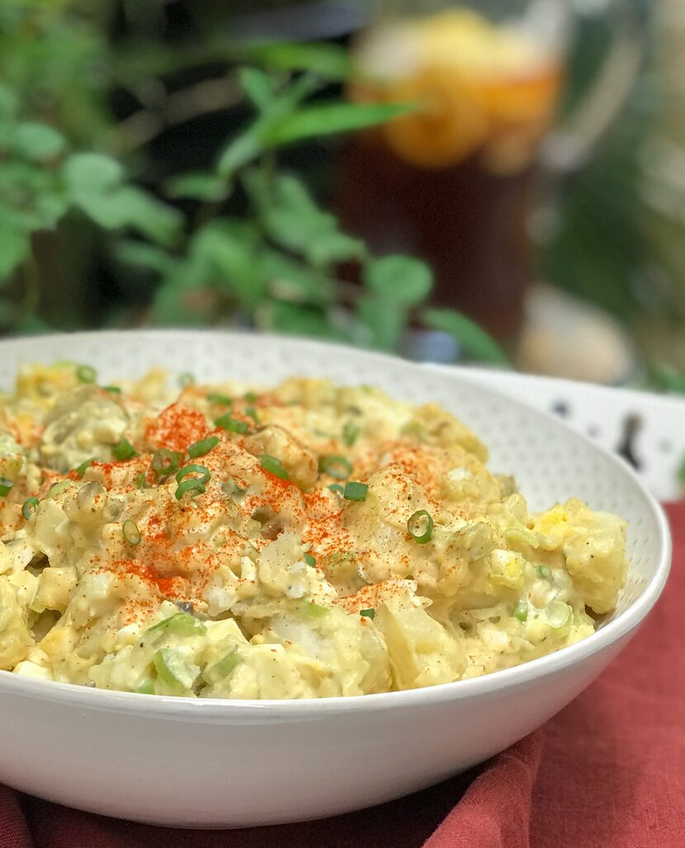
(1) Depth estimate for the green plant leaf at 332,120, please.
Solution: Looks like 73.7 cm.
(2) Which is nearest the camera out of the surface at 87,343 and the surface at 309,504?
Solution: I'd say the surface at 309,504.
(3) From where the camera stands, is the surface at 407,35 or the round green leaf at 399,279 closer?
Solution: The nearer one is the round green leaf at 399,279.
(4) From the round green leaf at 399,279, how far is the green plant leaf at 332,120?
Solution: Looks like 8.0 cm.
